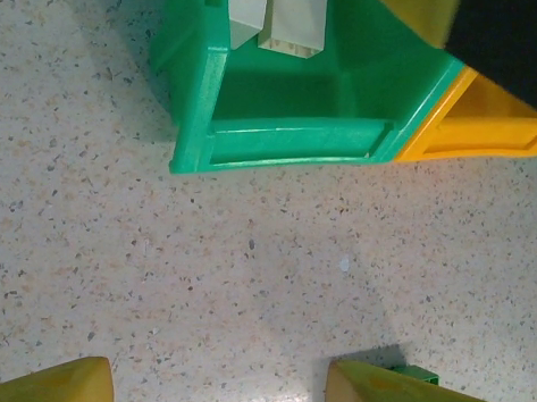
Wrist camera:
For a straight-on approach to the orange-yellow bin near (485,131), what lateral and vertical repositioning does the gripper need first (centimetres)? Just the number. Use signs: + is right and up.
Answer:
(+14.7, +0.7)
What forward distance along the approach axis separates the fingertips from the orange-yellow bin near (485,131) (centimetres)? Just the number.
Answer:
17.4
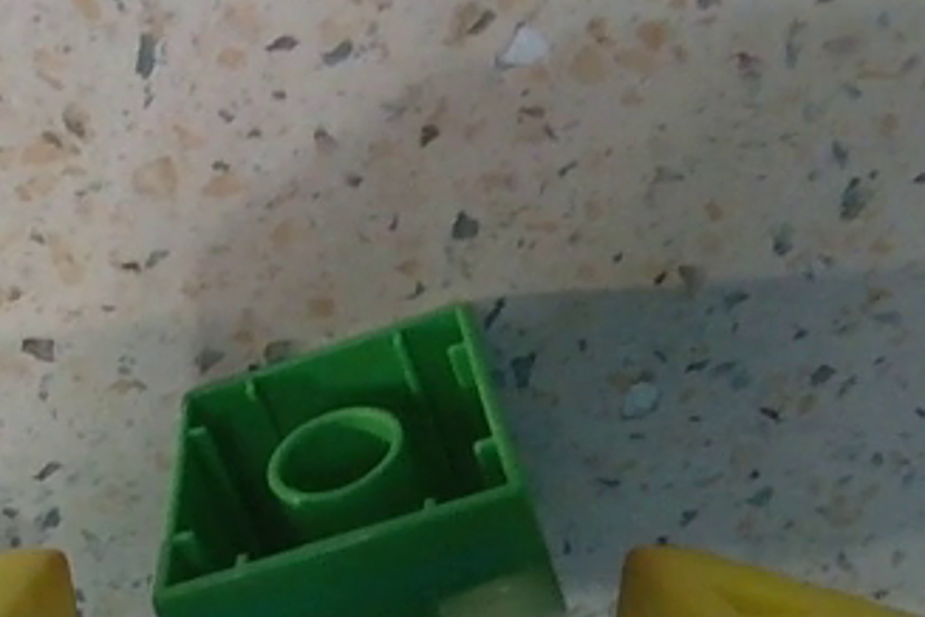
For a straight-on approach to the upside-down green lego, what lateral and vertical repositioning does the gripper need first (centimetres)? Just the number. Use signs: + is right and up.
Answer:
(+0.1, +0.8)
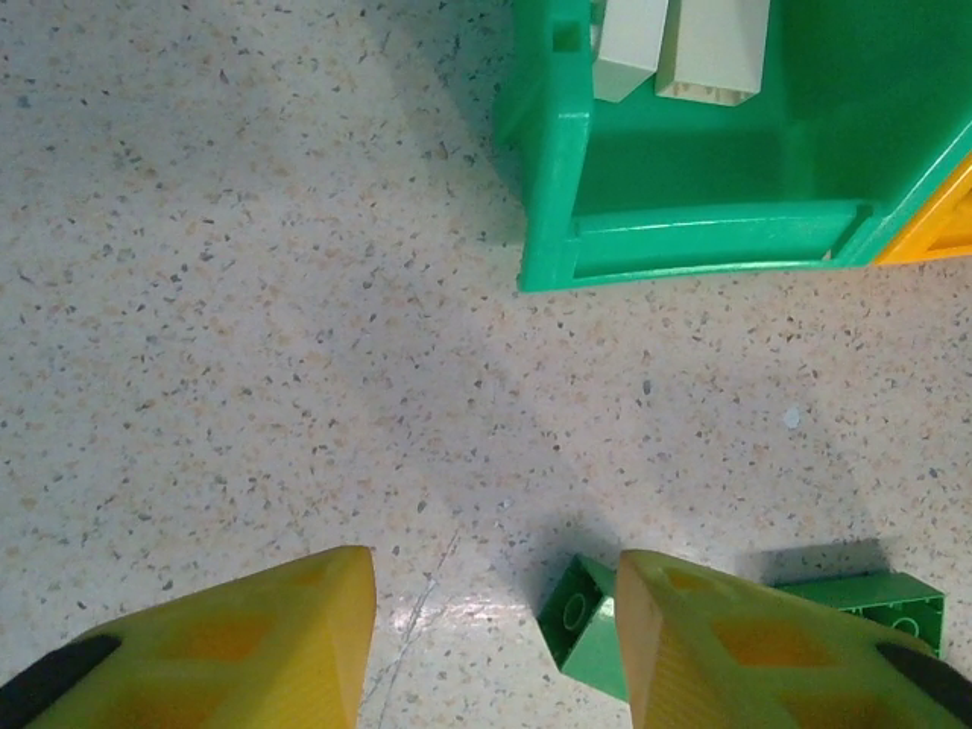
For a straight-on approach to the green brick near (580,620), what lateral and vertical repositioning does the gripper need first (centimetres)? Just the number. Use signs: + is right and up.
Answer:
(+3.0, -10.0)
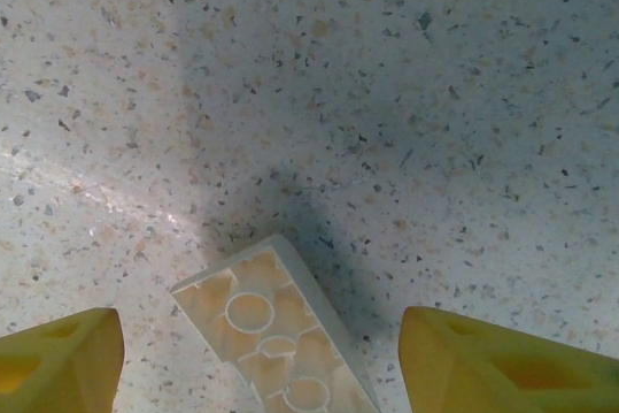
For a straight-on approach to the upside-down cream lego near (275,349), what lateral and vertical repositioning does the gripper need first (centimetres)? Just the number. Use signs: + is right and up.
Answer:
(+0.5, -3.1)
